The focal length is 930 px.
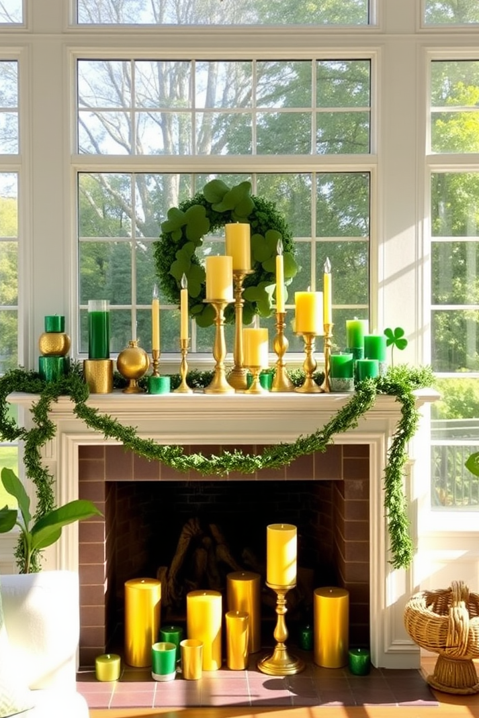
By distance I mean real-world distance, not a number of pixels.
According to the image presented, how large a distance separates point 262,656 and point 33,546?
139cm

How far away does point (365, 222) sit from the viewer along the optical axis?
4591 millimetres

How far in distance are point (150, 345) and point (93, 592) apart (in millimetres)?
1210

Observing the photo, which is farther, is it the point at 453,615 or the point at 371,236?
the point at 371,236

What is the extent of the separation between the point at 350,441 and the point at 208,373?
0.74m

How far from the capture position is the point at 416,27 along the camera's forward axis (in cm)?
446

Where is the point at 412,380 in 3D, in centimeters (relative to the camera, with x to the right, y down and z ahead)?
(77, 10, 422)

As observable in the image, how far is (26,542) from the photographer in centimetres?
352

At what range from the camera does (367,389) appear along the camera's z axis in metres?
4.08

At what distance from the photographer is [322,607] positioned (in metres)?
4.26

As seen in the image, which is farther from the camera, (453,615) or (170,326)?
(170,326)

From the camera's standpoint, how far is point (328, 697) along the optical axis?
12.9ft

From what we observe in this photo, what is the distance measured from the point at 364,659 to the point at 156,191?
2379 millimetres

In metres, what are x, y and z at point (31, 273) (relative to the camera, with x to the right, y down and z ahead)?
(-1.00, -0.41, 4.44)

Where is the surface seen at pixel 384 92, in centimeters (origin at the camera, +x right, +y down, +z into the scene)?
(70, -128, 447)

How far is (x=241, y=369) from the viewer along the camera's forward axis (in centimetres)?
426

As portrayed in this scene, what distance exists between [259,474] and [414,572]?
0.88 m

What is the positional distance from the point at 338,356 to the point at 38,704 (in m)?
2.07

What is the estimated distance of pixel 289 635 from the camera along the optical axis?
15.2ft

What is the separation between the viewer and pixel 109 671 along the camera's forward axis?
4.07m

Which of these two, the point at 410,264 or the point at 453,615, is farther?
the point at 410,264
